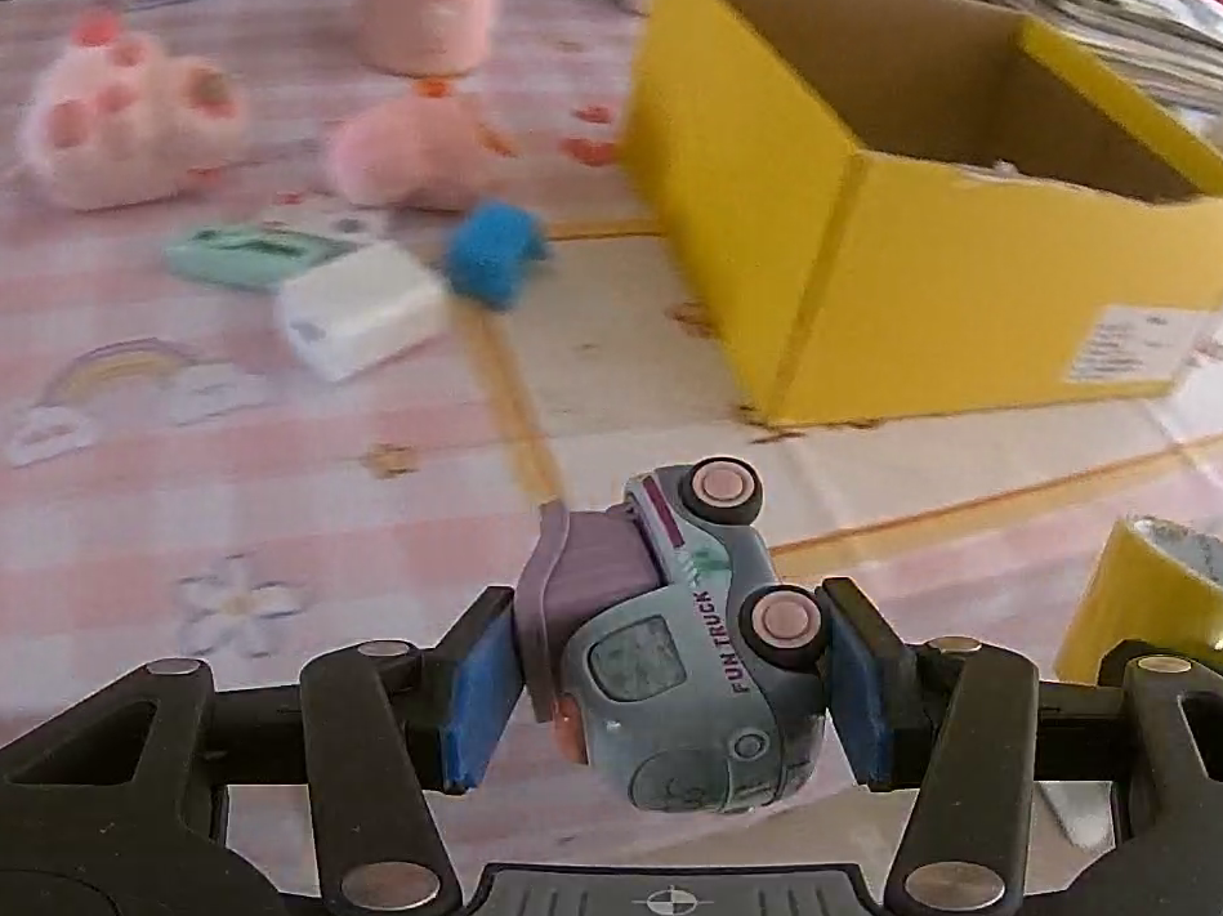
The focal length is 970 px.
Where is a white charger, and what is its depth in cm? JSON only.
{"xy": [367, 305], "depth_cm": 33.6}
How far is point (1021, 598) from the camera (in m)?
0.347
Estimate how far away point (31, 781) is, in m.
0.066
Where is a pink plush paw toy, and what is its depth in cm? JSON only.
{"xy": [125, 120], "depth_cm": 35.5}
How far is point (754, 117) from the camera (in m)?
0.362
